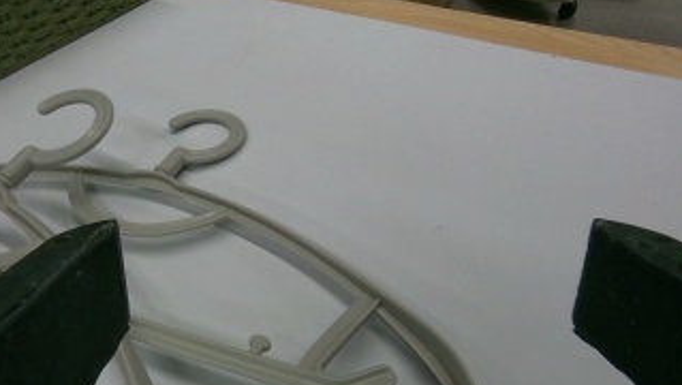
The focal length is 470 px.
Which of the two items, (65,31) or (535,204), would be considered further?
(65,31)

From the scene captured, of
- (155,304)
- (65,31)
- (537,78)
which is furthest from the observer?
(65,31)

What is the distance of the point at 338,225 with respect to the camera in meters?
0.27

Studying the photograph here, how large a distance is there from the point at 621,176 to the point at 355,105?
7.05 inches

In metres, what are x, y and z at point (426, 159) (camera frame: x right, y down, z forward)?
(0.055, -0.021, 0.310)

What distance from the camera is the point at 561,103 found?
0.35 meters

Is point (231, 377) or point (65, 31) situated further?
point (65, 31)

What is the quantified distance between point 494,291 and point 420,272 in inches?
1.48

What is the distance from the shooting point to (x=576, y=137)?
0.32 m

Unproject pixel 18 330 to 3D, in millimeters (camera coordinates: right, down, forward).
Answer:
(-43, 18, 58)

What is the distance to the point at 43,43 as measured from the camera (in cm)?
43.2

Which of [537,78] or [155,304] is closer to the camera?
[155,304]

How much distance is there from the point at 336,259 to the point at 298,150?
0.11m

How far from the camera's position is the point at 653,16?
1.70 metres

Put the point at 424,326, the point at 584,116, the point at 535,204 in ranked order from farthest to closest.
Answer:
the point at 584,116
the point at 535,204
the point at 424,326

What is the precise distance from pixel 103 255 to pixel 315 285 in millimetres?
170

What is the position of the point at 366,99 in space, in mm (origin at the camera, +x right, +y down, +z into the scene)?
(19, -71, 362)

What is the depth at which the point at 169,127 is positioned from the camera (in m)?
0.35

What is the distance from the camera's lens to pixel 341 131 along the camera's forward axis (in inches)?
13.17

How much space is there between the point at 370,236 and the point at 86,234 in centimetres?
19.7

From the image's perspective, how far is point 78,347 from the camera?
0.231 ft

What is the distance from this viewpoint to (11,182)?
0.839 ft
